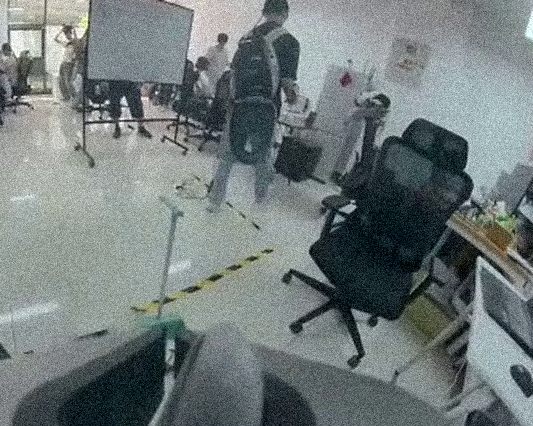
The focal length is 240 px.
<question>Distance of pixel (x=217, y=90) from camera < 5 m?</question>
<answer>Yes.</answer>
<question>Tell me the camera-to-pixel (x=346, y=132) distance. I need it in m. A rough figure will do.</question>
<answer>About 3.2 m.</answer>
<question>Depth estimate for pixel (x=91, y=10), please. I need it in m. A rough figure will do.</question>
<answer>About 1.4 m.</answer>
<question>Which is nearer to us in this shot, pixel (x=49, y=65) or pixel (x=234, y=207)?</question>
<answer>Pixel (x=234, y=207).</answer>
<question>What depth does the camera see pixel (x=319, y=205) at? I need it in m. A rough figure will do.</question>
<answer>About 2.9 m.</answer>
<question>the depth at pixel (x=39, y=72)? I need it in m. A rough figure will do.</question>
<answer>About 3.6 m.</answer>
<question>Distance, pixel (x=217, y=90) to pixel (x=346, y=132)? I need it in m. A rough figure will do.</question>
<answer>About 1.7 m.</answer>
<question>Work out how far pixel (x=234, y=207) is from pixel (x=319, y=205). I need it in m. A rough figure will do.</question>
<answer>About 1.1 m.</answer>
